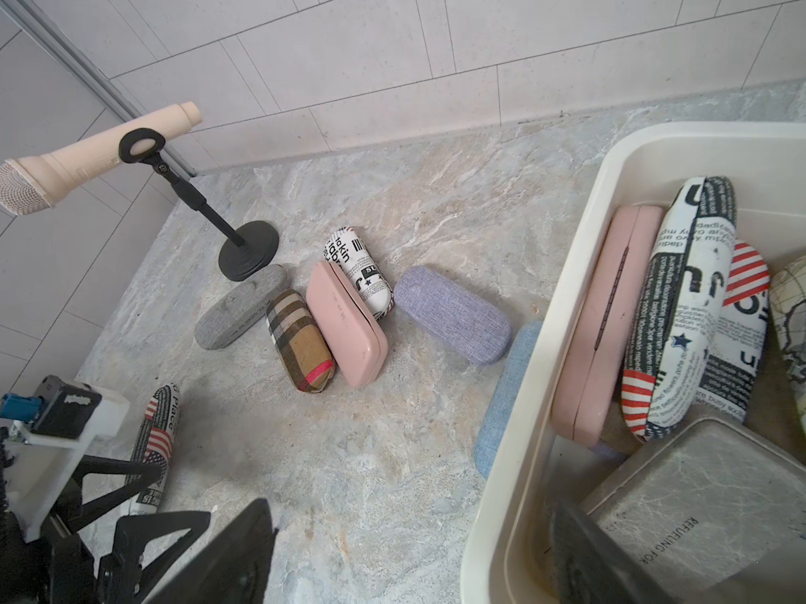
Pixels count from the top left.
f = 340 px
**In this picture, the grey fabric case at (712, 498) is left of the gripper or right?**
right

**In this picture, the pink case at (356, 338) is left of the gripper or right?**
left

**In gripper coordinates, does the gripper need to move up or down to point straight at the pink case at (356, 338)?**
Down.

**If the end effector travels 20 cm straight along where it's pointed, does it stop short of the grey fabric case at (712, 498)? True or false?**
false

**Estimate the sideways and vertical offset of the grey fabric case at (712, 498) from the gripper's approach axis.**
Right: 17.1 cm, then down: 8.0 cm.

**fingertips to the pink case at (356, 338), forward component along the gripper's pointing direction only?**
27.5 cm.

